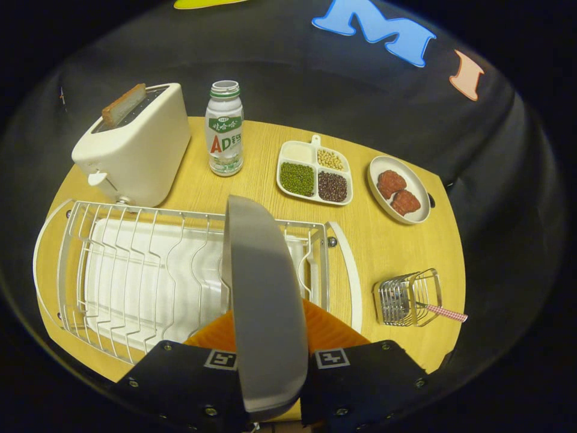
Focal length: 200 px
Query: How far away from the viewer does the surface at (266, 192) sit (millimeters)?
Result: 352 mm
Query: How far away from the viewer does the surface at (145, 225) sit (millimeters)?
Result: 256 mm
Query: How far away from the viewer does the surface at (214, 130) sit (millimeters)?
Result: 238 mm
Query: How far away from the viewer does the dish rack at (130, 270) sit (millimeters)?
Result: 220 mm
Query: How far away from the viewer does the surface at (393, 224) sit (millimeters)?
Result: 392 mm
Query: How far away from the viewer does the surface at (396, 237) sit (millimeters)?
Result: 379 mm
